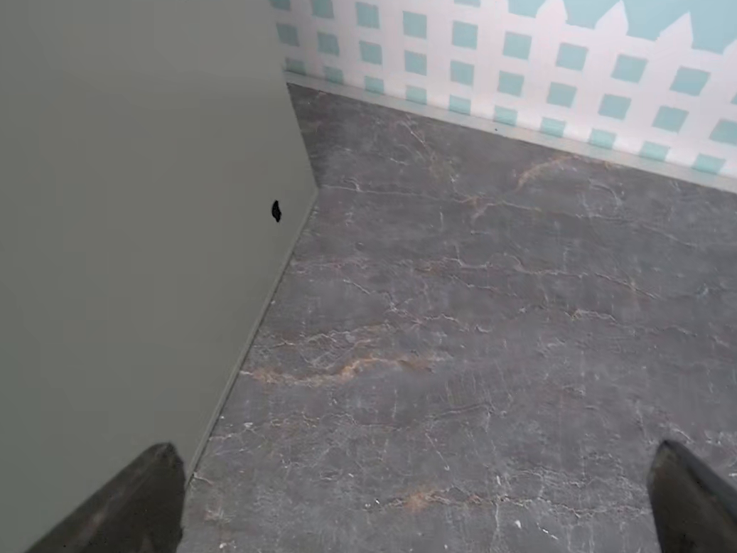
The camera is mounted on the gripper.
distance the spot at pixel (x=170, y=286) and the spot at pixel (x=111, y=428)
[cm] Answer: 8.4
distance the spot at pixel (x=327, y=360) and the spot at pixel (x=608, y=325)
[cm] Answer: 26.1
distance the spot at pixel (x=620, y=19) and the spot at pixel (x=236, y=460)
[cm] Answer: 51.1
Am I right that the spot at pixel (x=327, y=360) is closer to the camera than the spot at pixel (x=16, y=1), or not? Return a boolean. Answer: false
How far off is the spot at pixel (x=170, y=286) from whoever took this picture, in cm? Answer: 33.4
At what distance from the camera does the spot at pixel (x=620, y=19) appear, in cm? Answer: 41.8
which of the spot at pixel (x=111, y=428) and the spot at pixel (x=236, y=460) does the camera see from farther away Answer: spot at pixel (x=236, y=460)
Depth of the spot at pixel (x=608, y=325) from the viewer, in cm? Answer: 43.4
